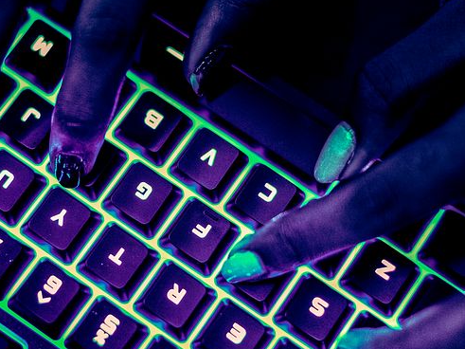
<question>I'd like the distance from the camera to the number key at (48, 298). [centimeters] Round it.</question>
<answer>About 18 centimeters</answer>
